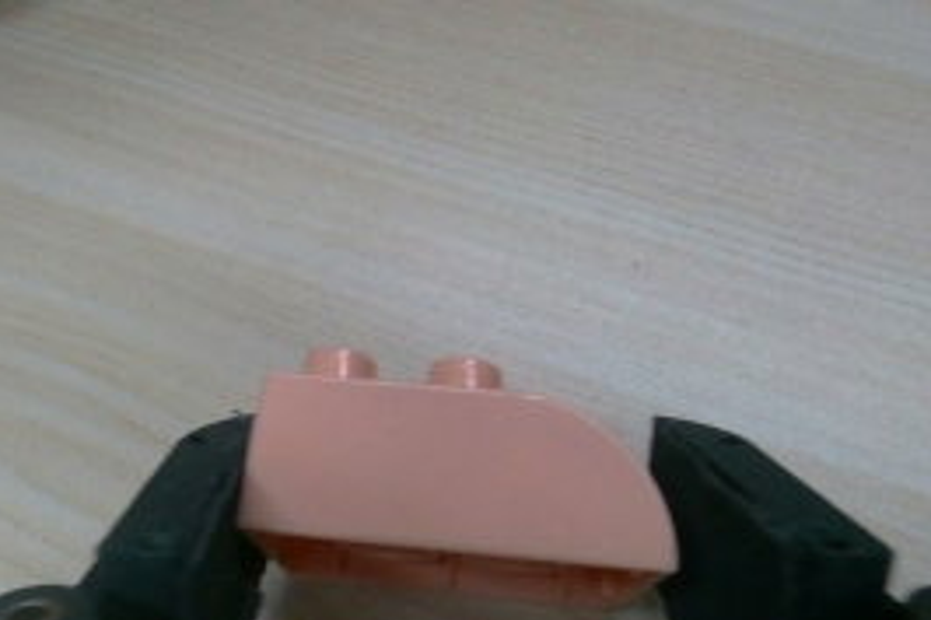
> Quick check: width of the salmon-pink sloped brick?
Options: 0.005 m | 0.011 m | 0.043 m | 0.022 m
0.043 m
